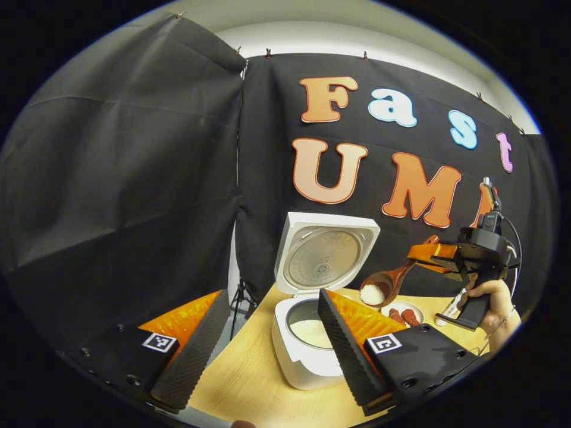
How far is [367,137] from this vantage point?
64.0 centimetres

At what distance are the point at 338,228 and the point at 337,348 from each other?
1.059 feet

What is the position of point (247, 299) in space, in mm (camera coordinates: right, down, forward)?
(-255, 661, 1159)

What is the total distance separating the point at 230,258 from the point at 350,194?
31.49 inches

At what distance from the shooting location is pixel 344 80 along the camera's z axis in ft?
1.990

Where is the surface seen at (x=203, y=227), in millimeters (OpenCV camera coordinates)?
(-345, 64, 749)

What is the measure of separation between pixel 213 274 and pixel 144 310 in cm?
48.7

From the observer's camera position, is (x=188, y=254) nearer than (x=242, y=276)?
Yes

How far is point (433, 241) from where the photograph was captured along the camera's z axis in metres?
0.195

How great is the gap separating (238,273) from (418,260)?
1092 mm

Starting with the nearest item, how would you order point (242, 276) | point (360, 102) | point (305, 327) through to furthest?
point (305, 327)
point (360, 102)
point (242, 276)

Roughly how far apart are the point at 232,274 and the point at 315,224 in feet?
3.154

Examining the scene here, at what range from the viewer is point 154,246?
49.9 cm

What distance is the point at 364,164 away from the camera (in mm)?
666

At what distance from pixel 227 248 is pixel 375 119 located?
40.31 inches

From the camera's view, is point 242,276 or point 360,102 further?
point 242,276

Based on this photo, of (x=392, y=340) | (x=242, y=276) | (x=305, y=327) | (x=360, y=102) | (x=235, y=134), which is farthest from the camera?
(x=242, y=276)

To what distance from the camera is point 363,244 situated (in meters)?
0.436

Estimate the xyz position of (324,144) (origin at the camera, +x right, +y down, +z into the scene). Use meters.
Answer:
(0.156, -0.313, 0.696)

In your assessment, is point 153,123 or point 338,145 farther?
point 338,145

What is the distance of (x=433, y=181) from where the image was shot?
578mm

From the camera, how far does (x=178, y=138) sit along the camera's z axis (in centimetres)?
50.1

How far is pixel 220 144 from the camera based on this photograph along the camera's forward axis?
0.727 metres
